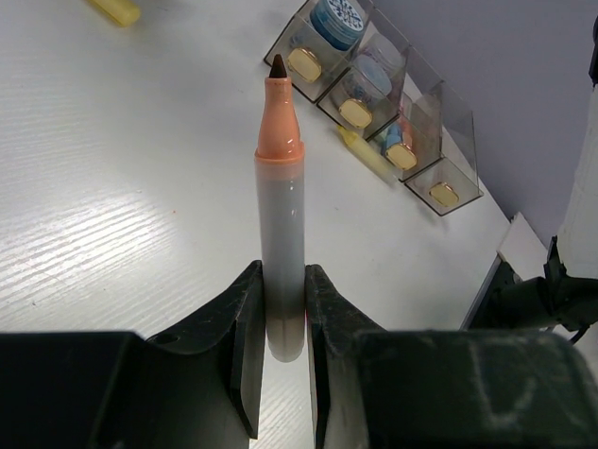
Could you check which is nearer to the camera, the point at (411, 246) or the point at (2, 134)?
A) the point at (411, 246)
B) the point at (2, 134)
Answer: B
If I'm looking through this camera, how far away is the point at (444, 25)?
A) 0.996 m
B) 0.671 m
Answer: B
I'm trying to figure out how much farther back the point at (491, 119) is than the point at (324, 186). Any idea?
A) 0.288 m
B) 0.161 m
Answer: A
the point at (327, 251) further than 0.2 m from cam
A) No
B) Yes
Answer: B
How far away does the point at (262, 100) sit from the point where this was shot?
A) 0.391 m
B) 0.040 m
C) 0.086 m
D) 0.183 m
Answer: A
I'm wondering how far the point at (411, 246) is from the point at (444, 25).
A) 0.472 m
B) 0.840 m
Answer: A
What distance separates the point at (262, 100) from the point at (491, 119)?
A) 0.230 m
B) 0.493 m
C) 0.107 m
Answer: B
